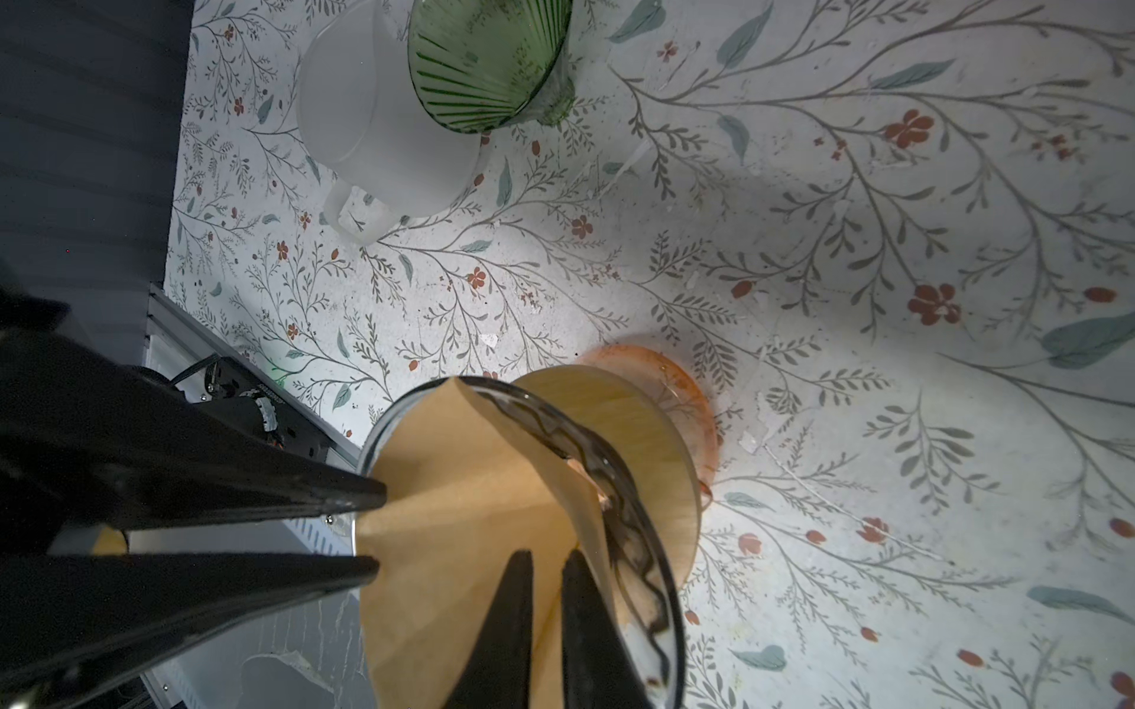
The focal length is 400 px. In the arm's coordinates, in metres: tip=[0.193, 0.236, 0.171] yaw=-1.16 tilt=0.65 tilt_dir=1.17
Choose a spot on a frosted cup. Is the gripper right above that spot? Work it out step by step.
Frosted cup: at (368, 129)
Spot straight below the gripper: (670, 431)
Gap right in the image: about -0.148 m
Gap up in the image: about 0.164 m
Image right, in the arm's axes = (cos(yaw), sin(yaw)) = (cos(-1.16), sin(-1.16)) = (0.399, -0.917)
Image up, in the arm's axes = (-sin(yaw), cos(yaw)) = (0.917, 0.399)
Move = gap right * image right + gap up * image up = -0.148 * (0.399, -0.917) + 0.164 * (0.917, 0.399) = (0.091, 0.201) m
Target = tip + move = (0.193, 0.236) + (0.091, 0.201) = (0.284, 0.437) m
Length of the move = sqrt(0.091^2 + 0.201^2) = 0.221 m
Lined up (within 0.02 m)? 0.221 >= 0.02, so no
